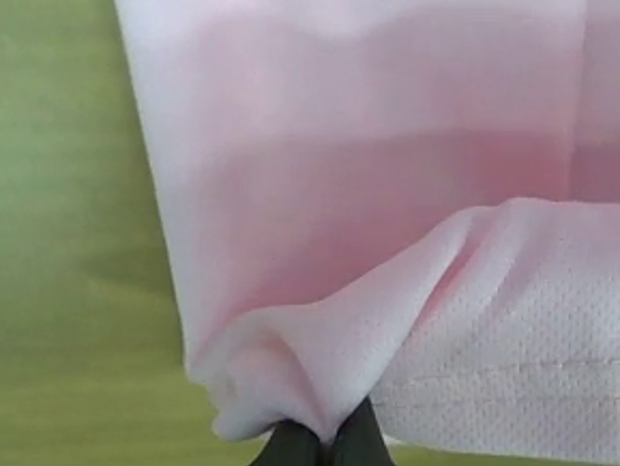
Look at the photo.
Q1. Pixel (359, 121) — depth? Give it in meters.
A1. 0.191

Q2. Distance of pixel (554, 368) from the lens? Give it in meters.
A2. 0.146

Q3. With pixel (515, 432) as zero, what's the depth of pixel (483, 89)? Give it in meters.
A3. 0.046

Q4. distance camera pixel (142, 303)
Give it in meters.
A4. 0.209

Q5. Give me the range from the camera to pixel (322, 243). Give it in meters.
A5. 0.197

